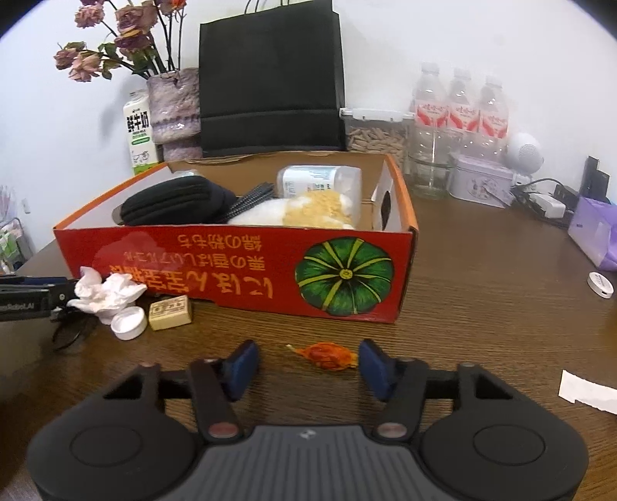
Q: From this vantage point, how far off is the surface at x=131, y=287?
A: Somewhere near 196 millimeters.
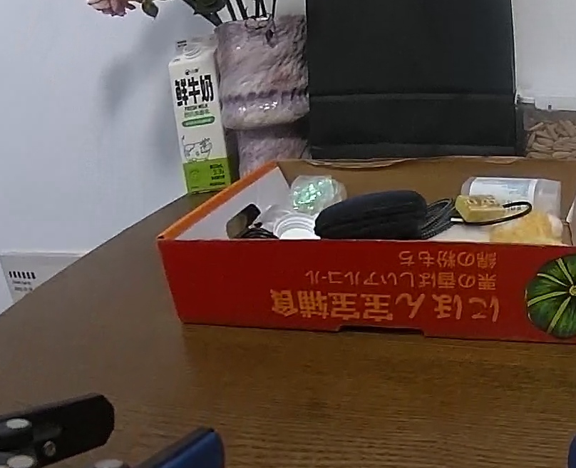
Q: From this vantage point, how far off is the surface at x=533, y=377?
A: Somewhere near 280 millimeters.
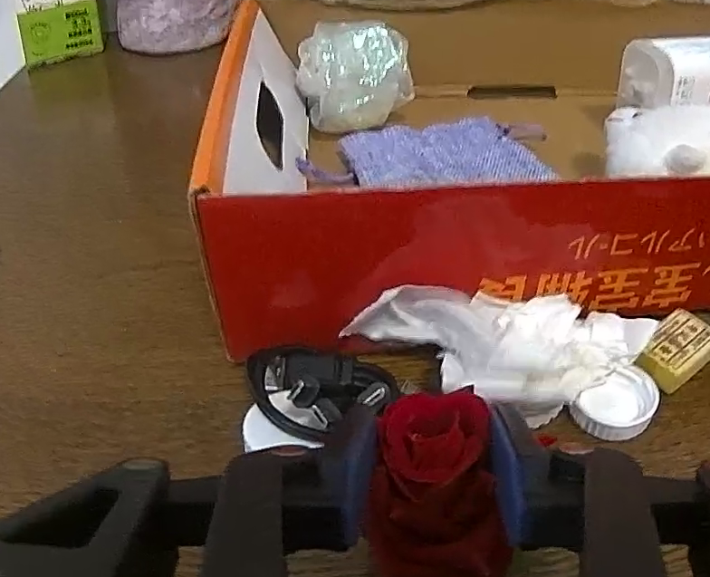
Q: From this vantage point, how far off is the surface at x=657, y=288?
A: Somewhere near 232 millimeters.
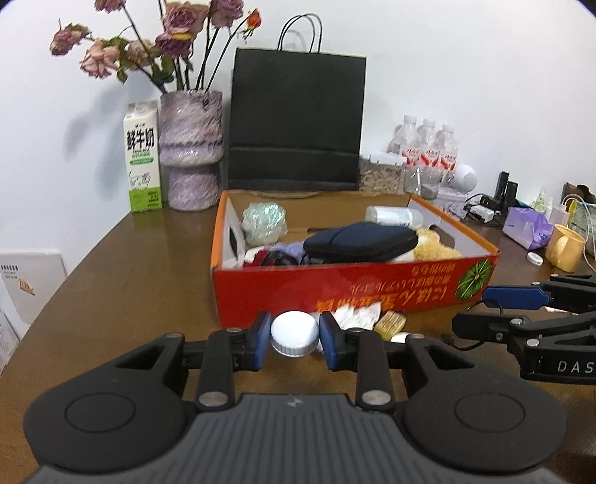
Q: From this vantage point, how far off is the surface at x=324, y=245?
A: Somewhere near 295 millimeters.
